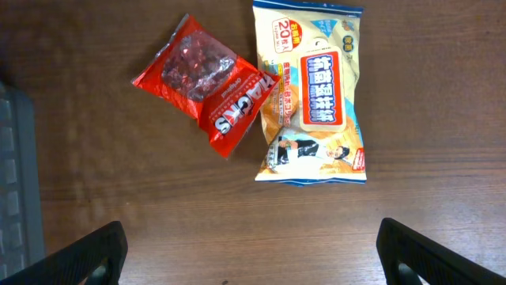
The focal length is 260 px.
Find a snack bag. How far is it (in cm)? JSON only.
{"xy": [198, 74], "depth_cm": 30.0}
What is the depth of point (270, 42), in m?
0.308
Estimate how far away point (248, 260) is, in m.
0.335
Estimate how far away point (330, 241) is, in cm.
33.2
